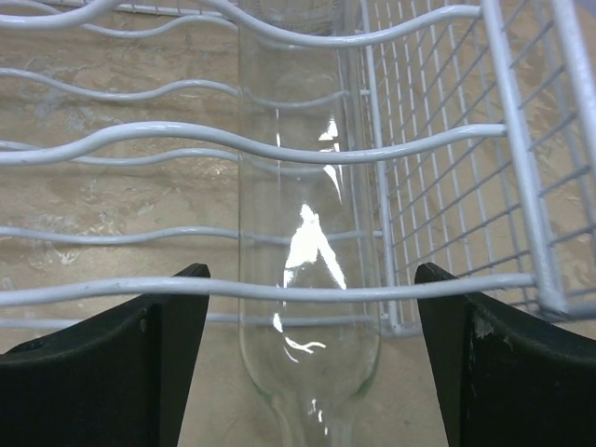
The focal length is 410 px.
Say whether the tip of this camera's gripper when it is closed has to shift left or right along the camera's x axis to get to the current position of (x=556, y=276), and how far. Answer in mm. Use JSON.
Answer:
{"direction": "right", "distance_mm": 56}

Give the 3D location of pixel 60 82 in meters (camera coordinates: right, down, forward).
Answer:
(-0.123, -0.073, 0.214)

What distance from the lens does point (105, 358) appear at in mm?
78

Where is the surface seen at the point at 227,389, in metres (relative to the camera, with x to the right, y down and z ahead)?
(-0.033, 0.078, 0.191)

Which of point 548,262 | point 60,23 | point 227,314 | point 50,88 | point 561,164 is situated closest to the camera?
point 548,262

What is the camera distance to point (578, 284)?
0.23m

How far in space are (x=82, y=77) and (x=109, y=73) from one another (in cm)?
1.4

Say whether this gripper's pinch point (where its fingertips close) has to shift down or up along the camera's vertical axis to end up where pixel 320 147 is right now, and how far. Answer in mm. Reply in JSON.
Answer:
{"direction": "up", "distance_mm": 61}

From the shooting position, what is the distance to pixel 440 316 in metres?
0.12

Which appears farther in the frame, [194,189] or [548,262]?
[194,189]

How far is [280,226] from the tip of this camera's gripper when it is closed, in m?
0.07

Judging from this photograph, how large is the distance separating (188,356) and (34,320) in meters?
0.11

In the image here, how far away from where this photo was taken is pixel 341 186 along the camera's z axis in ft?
0.74

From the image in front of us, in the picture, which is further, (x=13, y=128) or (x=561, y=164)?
(x=561, y=164)

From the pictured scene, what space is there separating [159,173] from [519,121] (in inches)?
6.87

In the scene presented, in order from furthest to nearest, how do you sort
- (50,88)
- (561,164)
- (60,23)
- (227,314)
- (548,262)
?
(561,164) → (50,88) → (227,314) → (60,23) → (548,262)

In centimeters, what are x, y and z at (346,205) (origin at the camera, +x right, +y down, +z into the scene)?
(2.7, -1.0, 22.3)

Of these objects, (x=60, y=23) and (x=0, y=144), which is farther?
(x=0, y=144)

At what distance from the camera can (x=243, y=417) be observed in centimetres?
18.8

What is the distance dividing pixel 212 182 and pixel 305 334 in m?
0.09

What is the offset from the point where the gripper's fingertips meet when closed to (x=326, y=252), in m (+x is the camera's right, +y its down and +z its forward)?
(0.010, -0.002, 0.065)

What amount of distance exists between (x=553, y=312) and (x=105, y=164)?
20.7cm

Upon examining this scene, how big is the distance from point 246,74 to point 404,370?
0.19m

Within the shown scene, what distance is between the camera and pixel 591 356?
0.205ft

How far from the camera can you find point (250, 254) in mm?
210

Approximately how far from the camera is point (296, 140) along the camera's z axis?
0.769 ft

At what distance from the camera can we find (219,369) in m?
0.19
